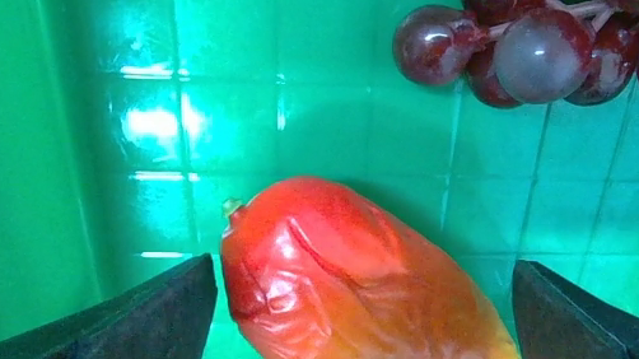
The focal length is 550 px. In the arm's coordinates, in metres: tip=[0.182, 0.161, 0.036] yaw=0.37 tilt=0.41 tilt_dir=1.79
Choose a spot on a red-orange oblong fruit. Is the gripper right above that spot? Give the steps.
Red-orange oblong fruit: at (362, 312)
Spot straight below the gripper: (364, 270)
Gap right in the picture ≈ -0.001 m
Gap up in the picture ≈ 0.003 m
Picture right, in the arm's axes = (cos(yaw), sin(yaw)) = (cos(0.37), sin(0.37)) = (0.932, 0.362)
Picture up, in the arm's axes = (-sin(yaw), cos(yaw)) = (-0.362, 0.932)
Move = gap right × picture right + gap up × picture up = -0.001 × (0.932, 0.362) + 0.003 × (-0.362, 0.932) = (-0.002, 0.002) m
Target = tip + move = (0.182, 0.161) + (-0.002, 0.002) = (0.180, 0.163) m
Length of the move = √((-0.002)² + 0.002²) = 0.003 m
Lined up (within 0.02 m)? 0.003 < 0.02, so yes
